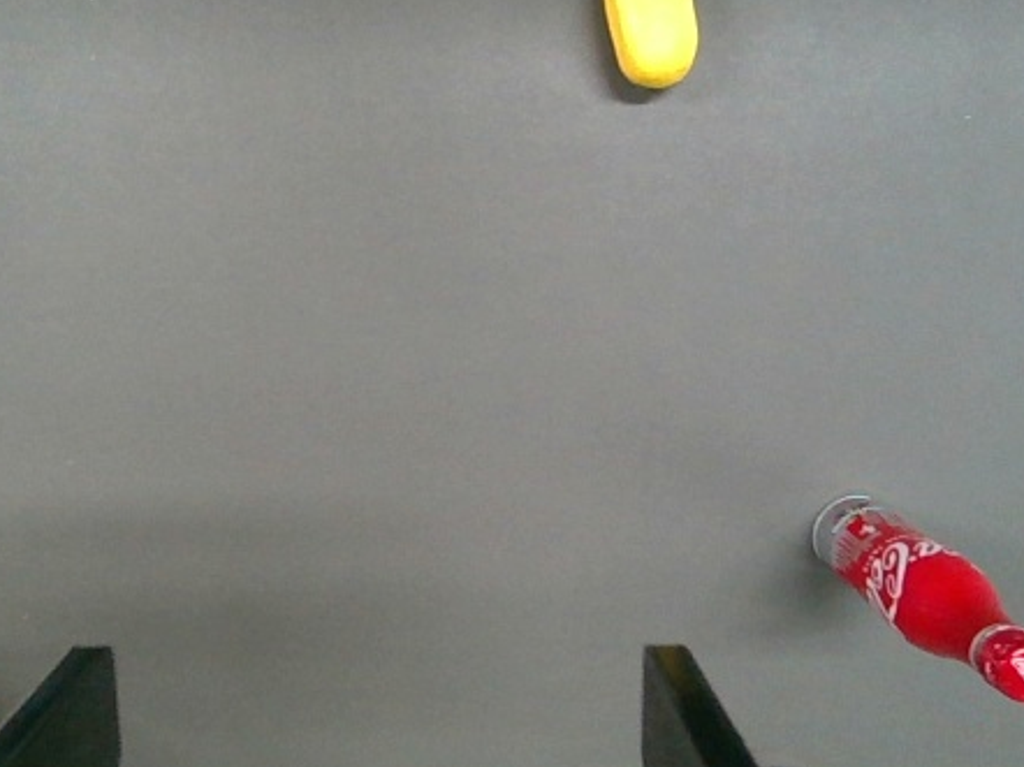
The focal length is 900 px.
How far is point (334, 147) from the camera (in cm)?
54.1
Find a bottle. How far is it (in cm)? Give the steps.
Pixel: (920, 587)
Opposite edges: (906, 635), (972, 563)
Size in pixels = √((972 - 906)² + (635 - 563)²) = 98 px
Physical size ≈ 4.9 cm
Distance from the camera = focal length · physical size / size in pixels = 900 · 4.9 / 98 = 45.0 cm
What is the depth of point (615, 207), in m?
0.54
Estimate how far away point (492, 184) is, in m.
0.54
